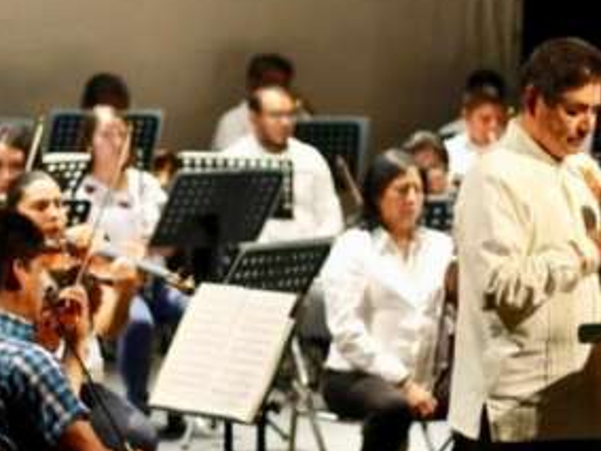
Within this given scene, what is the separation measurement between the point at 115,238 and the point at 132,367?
51cm

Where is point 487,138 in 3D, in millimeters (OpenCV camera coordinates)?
(805, -373, 19768)

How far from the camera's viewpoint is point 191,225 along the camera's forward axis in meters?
15.7

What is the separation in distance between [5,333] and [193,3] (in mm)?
15095

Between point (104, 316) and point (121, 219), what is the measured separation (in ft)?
14.2

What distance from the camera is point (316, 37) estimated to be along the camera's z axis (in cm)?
2466

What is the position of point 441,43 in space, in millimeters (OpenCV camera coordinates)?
(780, -1008, 25474)

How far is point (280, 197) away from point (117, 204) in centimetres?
61

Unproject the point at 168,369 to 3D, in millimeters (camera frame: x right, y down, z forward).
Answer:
(-285, 310, 9913)

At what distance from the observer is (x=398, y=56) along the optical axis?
2530 cm

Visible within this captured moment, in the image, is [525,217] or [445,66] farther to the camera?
[445,66]

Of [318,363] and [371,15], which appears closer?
[318,363]

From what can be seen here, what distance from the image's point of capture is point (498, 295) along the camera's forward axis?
357 inches

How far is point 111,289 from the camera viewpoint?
42.4ft

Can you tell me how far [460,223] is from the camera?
9378mm

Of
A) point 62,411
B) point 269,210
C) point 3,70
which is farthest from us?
point 3,70

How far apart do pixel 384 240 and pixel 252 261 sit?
157cm

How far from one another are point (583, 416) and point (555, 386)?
94 millimetres

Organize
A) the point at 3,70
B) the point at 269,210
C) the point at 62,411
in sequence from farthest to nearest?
1. the point at 3,70
2. the point at 269,210
3. the point at 62,411

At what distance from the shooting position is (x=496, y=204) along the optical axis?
917 cm

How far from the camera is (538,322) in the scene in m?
9.18

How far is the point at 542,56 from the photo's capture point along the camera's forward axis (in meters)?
9.20

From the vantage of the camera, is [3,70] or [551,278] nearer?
[551,278]
